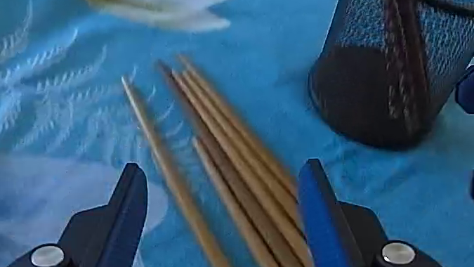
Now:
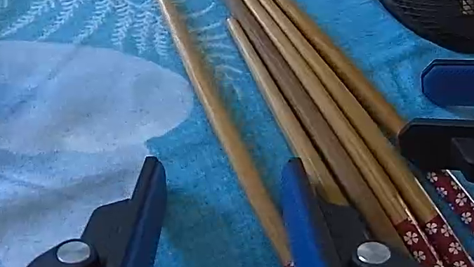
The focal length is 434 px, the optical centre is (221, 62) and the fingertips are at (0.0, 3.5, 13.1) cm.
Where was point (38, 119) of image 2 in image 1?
[49, 220]
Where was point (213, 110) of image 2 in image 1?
[186, 208]
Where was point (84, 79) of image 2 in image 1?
[83, 189]
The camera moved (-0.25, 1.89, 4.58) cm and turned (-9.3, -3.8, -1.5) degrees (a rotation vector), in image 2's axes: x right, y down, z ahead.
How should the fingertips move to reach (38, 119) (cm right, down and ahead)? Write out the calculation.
In image 1: (49, 220)
Lens distortion: too large to triangulate
Depth ≈ 13.4 cm
Right of the camera ≈ -6.1 cm
Down from the camera ≈ 1.9 cm
Offset = (right, down, depth) - fingertips = (-6.1, 1.9, 13.4) - (0.0, 3.5, 13.1) = (-6.1, -1.6, 0.3) cm
Would the fingertips close on that exact spot? no
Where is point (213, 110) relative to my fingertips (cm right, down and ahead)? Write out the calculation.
In image 1: (186, 208)
Lens distortion: too large to triangulate
Depth ≈ 14.0 cm
Right of the camera = (x - centre x) · depth / focal length = (213 - 221) · 14.0 / 434 = -0.3 cm
Down from the camera = (y - centre y) · depth / focal length = (110 - 62) · 14.0 / 434 = 1.5 cm
Offset = (right, down, depth) - fingertips = (-0.3, 1.5, 14.0) - (0.0, 3.5, 13.1) = (-0.3, -2.0, 0.9) cm
Would the fingertips close on that exact spot? maybe
